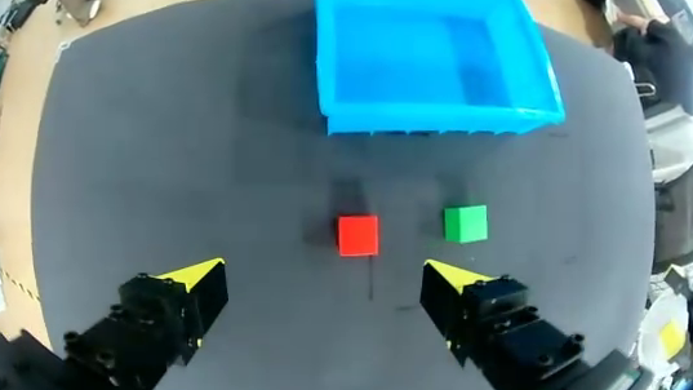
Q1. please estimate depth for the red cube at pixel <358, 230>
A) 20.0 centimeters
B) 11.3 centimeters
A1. A) 20.0 centimeters

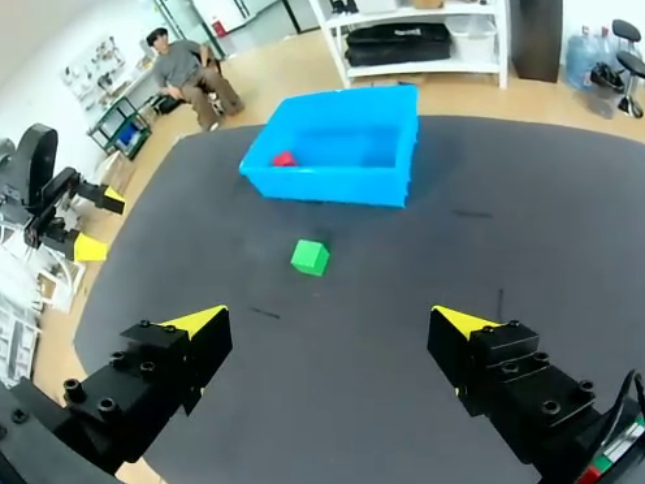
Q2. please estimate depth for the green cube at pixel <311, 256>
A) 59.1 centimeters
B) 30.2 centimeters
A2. B) 30.2 centimeters

